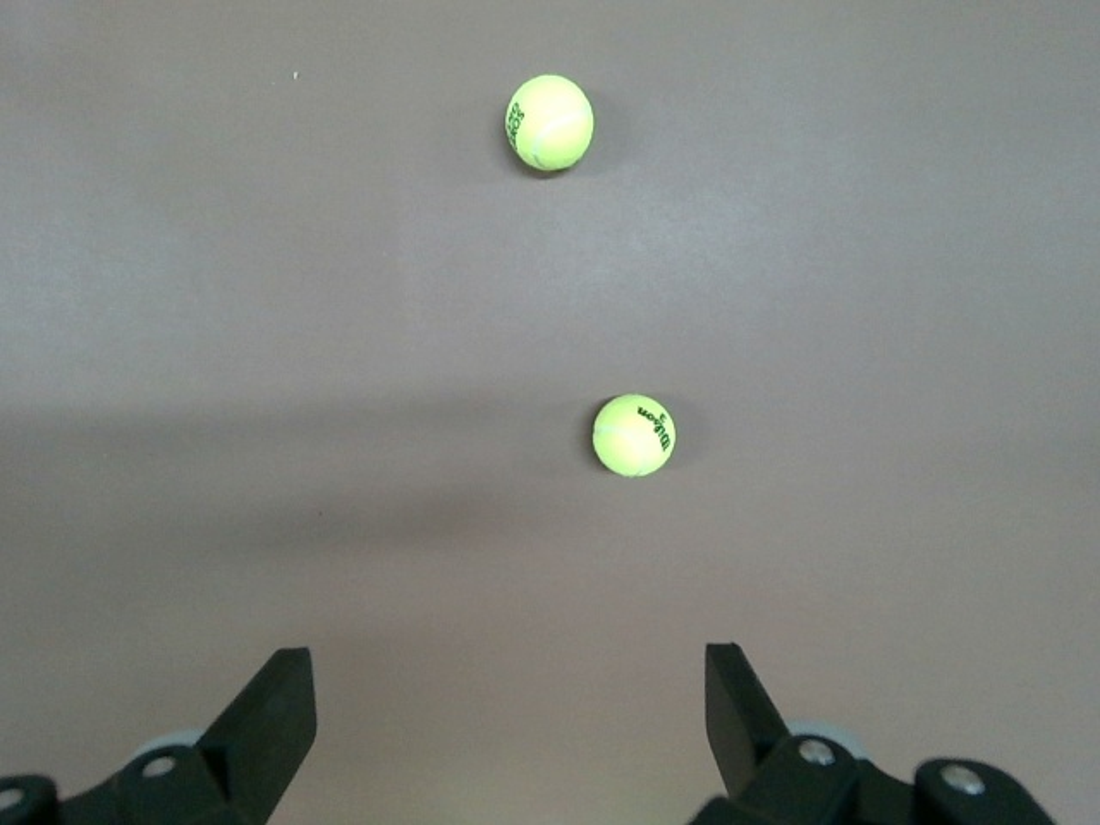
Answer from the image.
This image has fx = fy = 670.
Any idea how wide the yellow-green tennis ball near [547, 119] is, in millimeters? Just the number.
66

